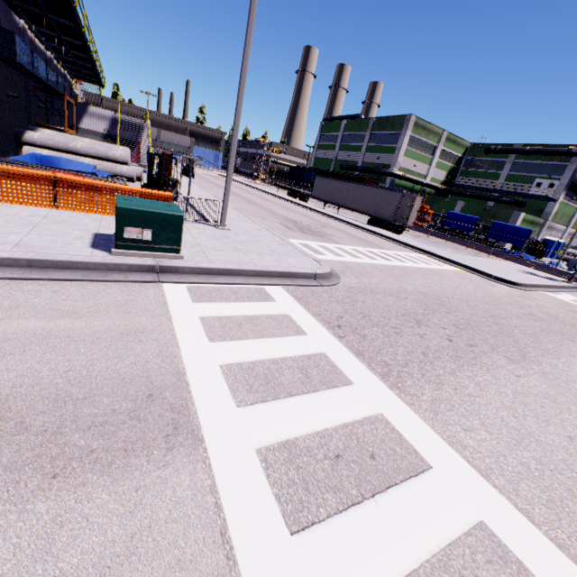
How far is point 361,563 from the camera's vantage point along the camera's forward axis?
228 cm

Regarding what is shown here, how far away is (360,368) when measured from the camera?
4.84 metres

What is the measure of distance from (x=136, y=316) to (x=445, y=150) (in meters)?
57.9

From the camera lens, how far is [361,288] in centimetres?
903

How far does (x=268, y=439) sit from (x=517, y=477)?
302 cm

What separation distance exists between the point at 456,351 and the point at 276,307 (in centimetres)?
405

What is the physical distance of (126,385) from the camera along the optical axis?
3.40 metres

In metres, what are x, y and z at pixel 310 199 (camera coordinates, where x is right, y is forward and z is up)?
(3.67, 47.94, 14.76)

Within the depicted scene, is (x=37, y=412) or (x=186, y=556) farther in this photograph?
(x=37, y=412)

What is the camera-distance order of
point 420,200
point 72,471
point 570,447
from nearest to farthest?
1. point 72,471
2. point 570,447
3. point 420,200

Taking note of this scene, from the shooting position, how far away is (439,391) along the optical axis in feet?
15.5

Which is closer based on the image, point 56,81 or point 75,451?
point 75,451

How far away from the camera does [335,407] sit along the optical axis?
12.6 feet

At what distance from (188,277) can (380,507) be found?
553 centimetres

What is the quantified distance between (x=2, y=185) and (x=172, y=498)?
9952 mm

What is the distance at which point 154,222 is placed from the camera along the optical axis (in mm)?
6465

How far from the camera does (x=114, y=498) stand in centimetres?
232

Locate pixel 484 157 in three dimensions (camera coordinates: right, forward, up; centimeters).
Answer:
(3324, 4891, 2224)

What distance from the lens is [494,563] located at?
2496 millimetres

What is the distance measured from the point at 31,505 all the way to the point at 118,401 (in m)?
1.08

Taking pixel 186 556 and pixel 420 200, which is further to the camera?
pixel 420 200

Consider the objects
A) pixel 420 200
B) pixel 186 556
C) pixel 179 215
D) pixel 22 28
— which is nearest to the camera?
pixel 186 556

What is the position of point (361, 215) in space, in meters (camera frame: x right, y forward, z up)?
(9.72, 38.62, 9.84)
